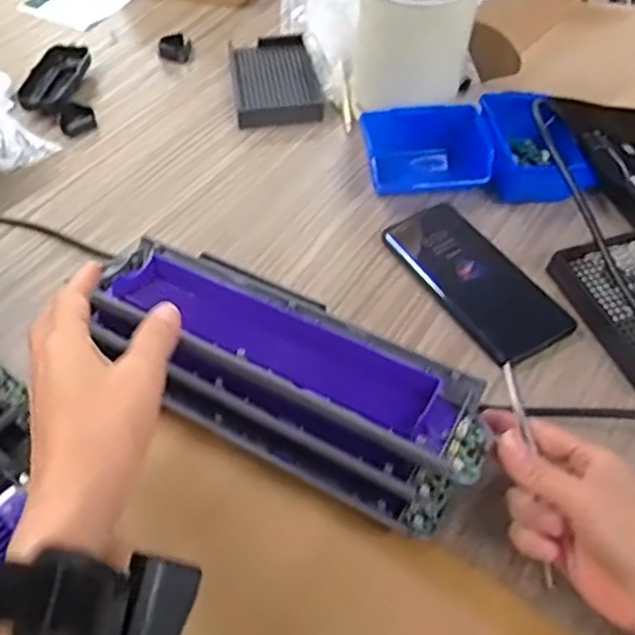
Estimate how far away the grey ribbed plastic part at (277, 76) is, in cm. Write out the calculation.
Edge pixels: (272, 36), (282, 125)
Physical size ~ 9.6 cm
Size in pixels = sqrt((282 - 272)**2 + (125 - 36)**2) = 90 px
Focal length ~ 660 px
Distance from the camera = focal length * physical size / size in pixels = 660 * 9.6 / 90 = 70.4 cm
